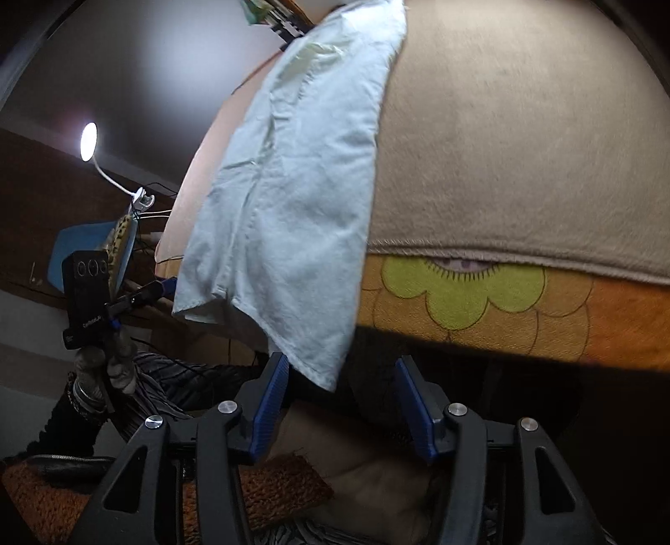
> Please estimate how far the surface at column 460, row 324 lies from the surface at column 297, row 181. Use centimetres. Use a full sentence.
The distance from the surface at column 460, row 324 to the surface at column 297, row 181 is 15.2 cm.
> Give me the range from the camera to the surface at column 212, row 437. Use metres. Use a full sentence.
The camera sees the surface at column 212, row 437 at a depth of 0.059 m.
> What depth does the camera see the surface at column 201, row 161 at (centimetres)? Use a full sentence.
Seen from the camera, the surface at column 201, row 161 lies at a depth of 45.5 cm.
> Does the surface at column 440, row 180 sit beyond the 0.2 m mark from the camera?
No
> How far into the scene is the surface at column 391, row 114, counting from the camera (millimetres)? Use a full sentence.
The surface at column 391, row 114 appears at a camera distance of 157 mm.
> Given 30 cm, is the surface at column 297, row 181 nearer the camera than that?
Yes
